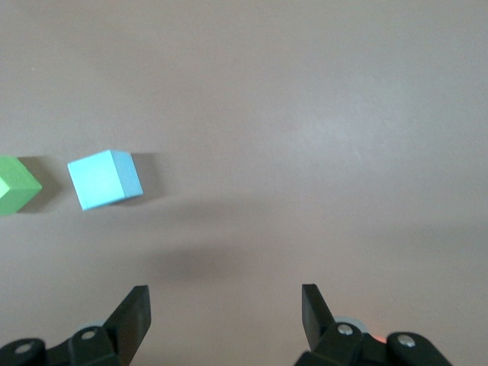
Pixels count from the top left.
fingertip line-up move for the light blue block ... 16.0 centimeters to the left / 4.5 centimeters up
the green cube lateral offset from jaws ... 28.6 centimeters to the left
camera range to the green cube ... 38.5 centimeters
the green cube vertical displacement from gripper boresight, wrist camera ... 3.0 centimeters up
